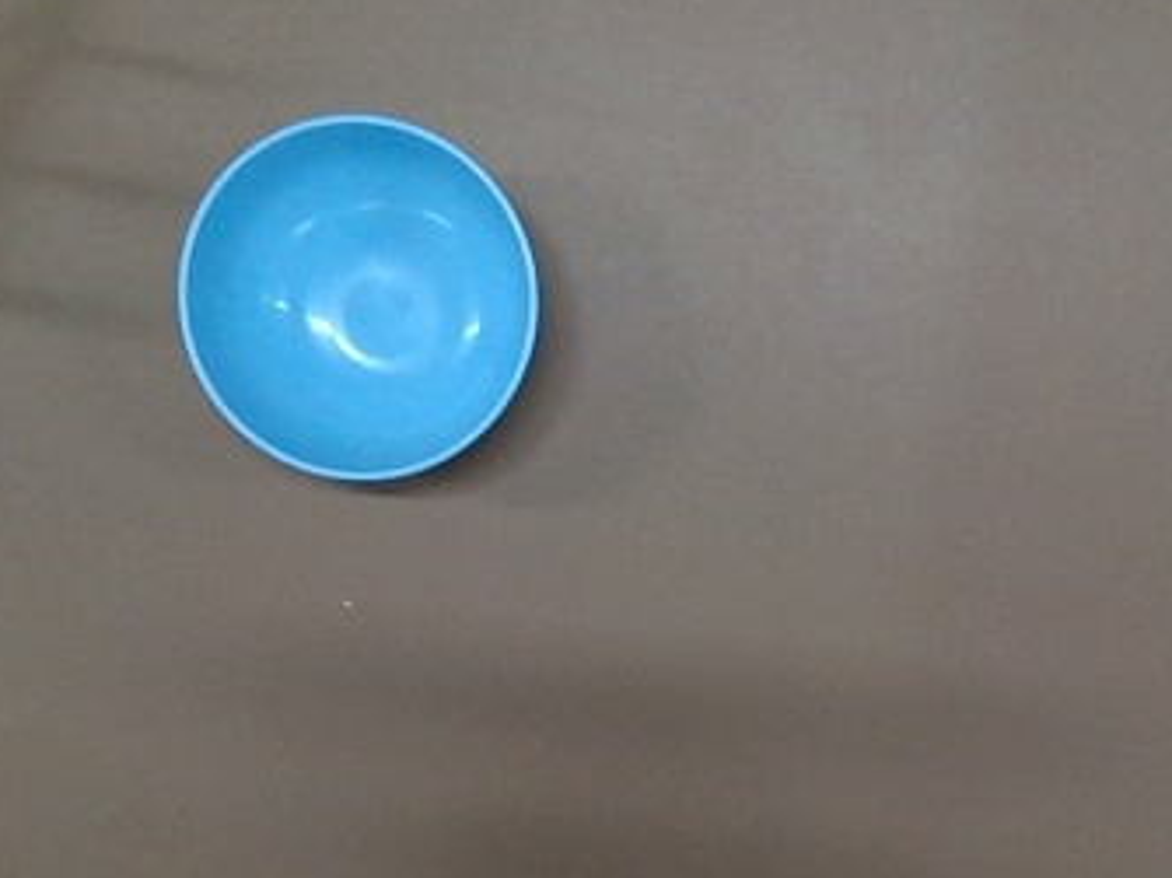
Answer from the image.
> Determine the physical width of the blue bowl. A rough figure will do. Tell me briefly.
The width of the blue bowl is 5 in.
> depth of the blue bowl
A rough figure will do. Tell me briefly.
The blue bowl is at a depth of 21 in.
